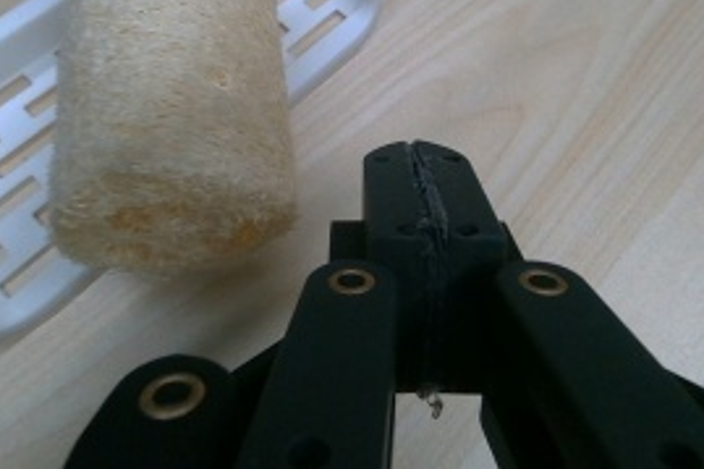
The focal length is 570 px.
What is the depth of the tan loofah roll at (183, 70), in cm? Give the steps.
True span ~ 4.5 cm
Opposite edges: (58, 70), (281, 70)
Span in pixels = 281 - 58 = 223 px
Distance from the camera = focal length * true span / span in pixels = 570 * 4.5 / 223 = 11.5 cm
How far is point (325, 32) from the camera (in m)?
0.172
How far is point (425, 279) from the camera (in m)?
0.077
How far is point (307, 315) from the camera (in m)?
0.065
